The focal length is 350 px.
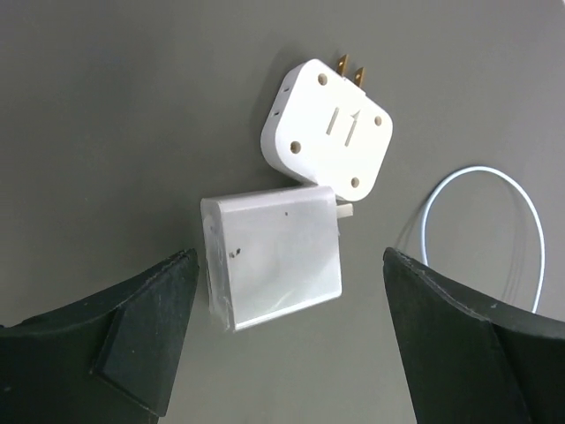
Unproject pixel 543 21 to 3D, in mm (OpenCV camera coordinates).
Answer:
(214, -160, 286)

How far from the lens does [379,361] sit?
221 mm

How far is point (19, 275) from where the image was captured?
0.408 feet

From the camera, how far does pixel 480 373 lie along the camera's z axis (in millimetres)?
72

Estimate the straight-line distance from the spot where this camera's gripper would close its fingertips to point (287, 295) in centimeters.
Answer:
1.7

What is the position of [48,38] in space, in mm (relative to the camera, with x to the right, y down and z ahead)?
(-86, -63, 123)

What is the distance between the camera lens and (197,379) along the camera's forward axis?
16.1 cm

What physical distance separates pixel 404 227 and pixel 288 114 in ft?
0.38

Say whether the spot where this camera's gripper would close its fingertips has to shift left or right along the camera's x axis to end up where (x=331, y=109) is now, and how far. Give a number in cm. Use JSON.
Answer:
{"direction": "right", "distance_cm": 2.1}

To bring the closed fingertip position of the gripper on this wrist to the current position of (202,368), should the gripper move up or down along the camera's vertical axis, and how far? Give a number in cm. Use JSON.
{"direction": "down", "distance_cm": 5.5}

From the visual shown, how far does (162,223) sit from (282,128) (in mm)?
67

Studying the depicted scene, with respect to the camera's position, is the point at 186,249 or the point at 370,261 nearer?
the point at 186,249

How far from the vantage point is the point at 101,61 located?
0.431 feet

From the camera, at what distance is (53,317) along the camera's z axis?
0.08 meters

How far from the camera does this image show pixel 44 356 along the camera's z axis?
59 millimetres

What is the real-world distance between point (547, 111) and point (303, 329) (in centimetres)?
29.3

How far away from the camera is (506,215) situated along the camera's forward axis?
28.2 cm

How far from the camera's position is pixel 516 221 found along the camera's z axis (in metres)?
0.29

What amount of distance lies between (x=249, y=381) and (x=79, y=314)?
117 mm

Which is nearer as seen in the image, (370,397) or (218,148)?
(218,148)

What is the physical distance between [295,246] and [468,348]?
84 millimetres

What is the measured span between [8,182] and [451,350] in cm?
15.1

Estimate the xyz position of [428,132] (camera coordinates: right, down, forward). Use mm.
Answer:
(93, -53, 227)

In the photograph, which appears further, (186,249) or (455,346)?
(186,249)

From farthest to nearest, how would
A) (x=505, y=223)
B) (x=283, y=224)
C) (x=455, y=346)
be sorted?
1. (x=505, y=223)
2. (x=283, y=224)
3. (x=455, y=346)

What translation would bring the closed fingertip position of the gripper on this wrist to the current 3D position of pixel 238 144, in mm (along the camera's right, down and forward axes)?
(-24, -51, 13)

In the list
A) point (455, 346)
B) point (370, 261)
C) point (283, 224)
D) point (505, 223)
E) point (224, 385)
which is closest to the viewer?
point (455, 346)
